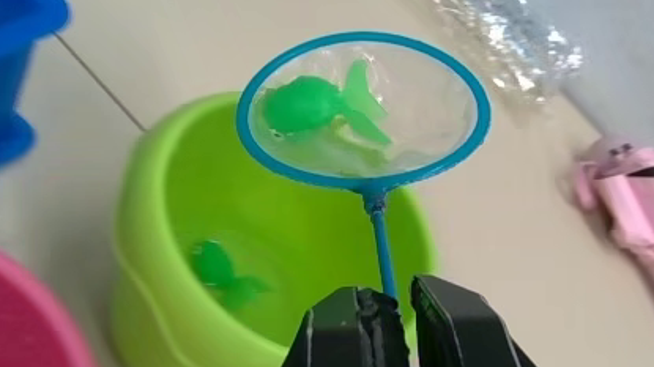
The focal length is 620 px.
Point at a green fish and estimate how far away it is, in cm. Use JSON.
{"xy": [301, 106], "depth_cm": 18.4}
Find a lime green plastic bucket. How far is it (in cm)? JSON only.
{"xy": [204, 358], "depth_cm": 18.7}
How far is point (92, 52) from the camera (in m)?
0.322
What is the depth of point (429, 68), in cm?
19.2
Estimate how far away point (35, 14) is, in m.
0.215
